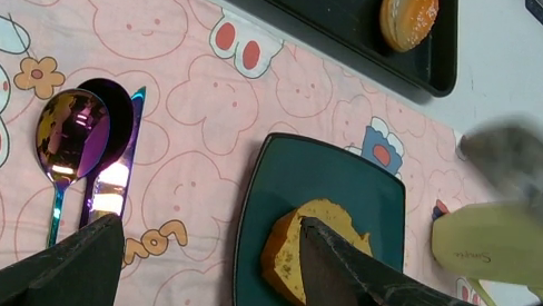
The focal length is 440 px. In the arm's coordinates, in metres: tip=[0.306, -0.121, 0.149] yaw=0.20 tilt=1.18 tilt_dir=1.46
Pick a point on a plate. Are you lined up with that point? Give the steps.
Plate: at (298, 169)
Spot straight below the gripper: (82, 239)
Gap right in the image: about 0.153 m
Gap up in the image: about 0.057 m
Image right, in the arm's axes = (cos(yaw), sin(yaw)) = (cos(0.20), sin(0.20)) = (0.980, 0.199)
Image up, in the arm's axes = (-sin(yaw), cos(yaw)) = (-0.199, 0.980)
Move = gap right * image right + gap up * image up = 0.153 * (0.980, 0.199) + 0.057 * (-0.199, 0.980) = (0.139, 0.086) m
Target = tip + move = (0.306, -0.121) + (0.139, 0.086) = (0.445, -0.035) m
Distance to move = sqrt(0.139^2 + 0.086^2) = 0.163 m
Lined up (within 0.02 m)? 0.163 >= 0.02, so no
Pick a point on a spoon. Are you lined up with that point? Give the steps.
Spoon: at (73, 121)
Spot straight below the gripper: (82, 239)
Gap right in the image: about -0.018 m
Gap up in the image: about 0.060 m
Image right, in the arm's axes = (cos(yaw), sin(yaw)) = (cos(0.20), sin(0.20)) = (0.980, 0.199)
Image up, in the arm's axes = (-sin(yaw), cos(yaw)) = (-0.199, 0.980)
Move = gap right * image right + gap up * image up = -0.018 * (0.980, 0.199) + 0.060 * (-0.199, 0.980) = (-0.030, 0.055) m
Target = tip + move = (0.306, -0.121) + (-0.030, 0.055) = (0.276, -0.066) m
Distance to move = sqrt((-0.030)^2 + 0.055^2) = 0.063 m
Lined up (within 0.02 m)? 0.063 >= 0.02, so no
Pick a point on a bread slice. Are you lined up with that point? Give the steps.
Bread slice: at (282, 250)
Spot straight below the gripper: (82, 239)
Gap right in the image: about 0.124 m
Gap up in the image: about -0.005 m
Image right, in the arm's axes = (cos(yaw), sin(yaw)) = (cos(0.20), sin(0.20)) = (0.980, 0.199)
Image up, in the arm's axes = (-sin(yaw), cos(yaw)) = (-0.199, 0.980)
Move = gap right * image right + gap up * image up = 0.124 * (0.980, 0.199) + (-0.005) * (-0.199, 0.980) = (0.123, 0.020) m
Target = tip + move = (0.306, -0.121) + (0.123, 0.020) = (0.429, -0.101) m
Distance to move = sqrt(0.123^2 + 0.020^2) = 0.125 m
Lined up (within 0.02 m)? 0.125 >= 0.02, so no
